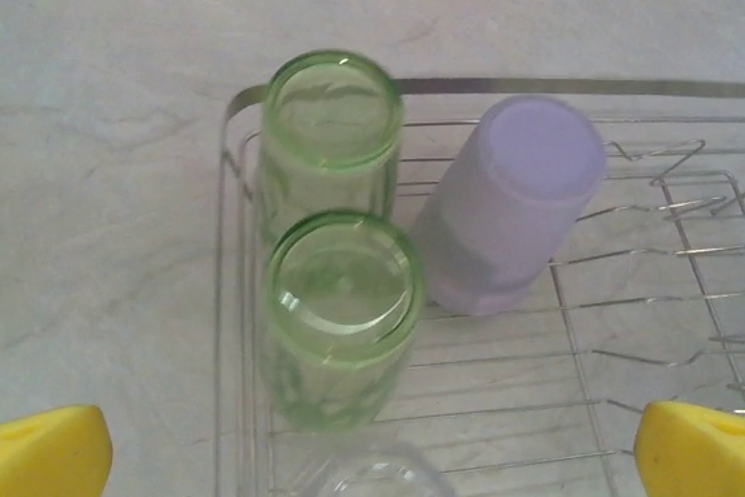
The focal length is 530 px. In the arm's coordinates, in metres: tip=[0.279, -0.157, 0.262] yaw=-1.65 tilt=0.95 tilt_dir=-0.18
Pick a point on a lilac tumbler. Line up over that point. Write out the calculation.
Lilac tumbler: at (528, 170)
Spot straight below the gripper: (324, 479)
Gap right in the image: about 0.083 m
Gap up in the image: about 0.121 m
Image right, in the arm's axes = (cos(yaw), sin(yaw)) = (cos(-1.65), sin(-1.65)) = (-0.079, -0.997)
Image up, in the arm's axes = (-sin(yaw), cos(yaw)) = (0.997, -0.079)
Move = gap right * image right + gap up * image up = 0.083 * (-0.079, -0.997) + 0.121 * (0.997, -0.079) = (0.114, -0.092) m
New position = tip + move = (0.279, -0.157) + (0.114, -0.092) = (0.393, -0.249) m
Distance to move = sqrt(0.114^2 + (-0.092)^2) = 0.146 m
Lined up before moving (within 0.02 m)? 0.146 >= 0.02, so no
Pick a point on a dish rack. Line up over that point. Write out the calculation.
Dish rack: at (661, 301)
Spot straight below the gripper: (324, 479)
Gap right in the image: about 0.251 m
Gap up in the image: about 0.124 m
Image right, in the arm's axes = (cos(yaw), sin(yaw)) = (cos(-1.65), sin(-1.65)) = (-0.079, -0.997)
Image up, in the arm's axes = (-sin(yaw), cos(yaw)) = (0.997, -0.079)
Move = gap right * image right + gap up * image up = 0.251 * (-0.079, -0.997) + 0.124 * (0.997, -0.079) = (0.104, -0.260) m
New position = tip + move = (0.279, -0.157) + (0.104, -0.260) = (0.383, -0.417) m
Distance to move = sqrt(0.104^2 + (-0.260)^2) = 0.280 m
Lined up before moving (within 0.02 m)? 0.280 >= 0.02, so no
